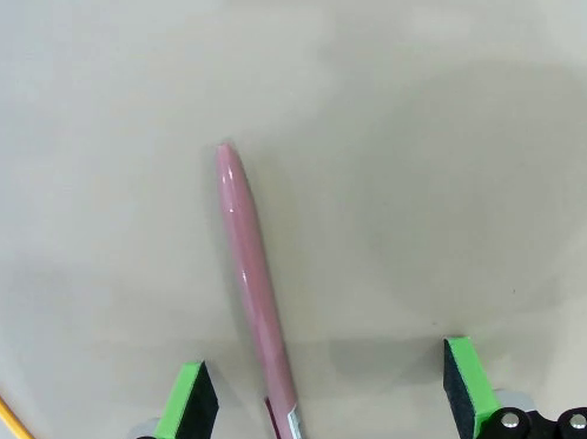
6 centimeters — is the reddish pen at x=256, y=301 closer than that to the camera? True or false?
false
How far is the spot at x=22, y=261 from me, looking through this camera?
14.6 centimeters
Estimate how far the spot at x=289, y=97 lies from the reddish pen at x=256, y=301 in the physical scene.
6.5 centimeters
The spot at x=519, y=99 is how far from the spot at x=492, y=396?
8.2 centimeters
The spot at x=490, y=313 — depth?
13.1 centimeters
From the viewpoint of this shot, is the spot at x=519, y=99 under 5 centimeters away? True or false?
false
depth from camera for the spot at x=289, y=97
11.2 centimeters
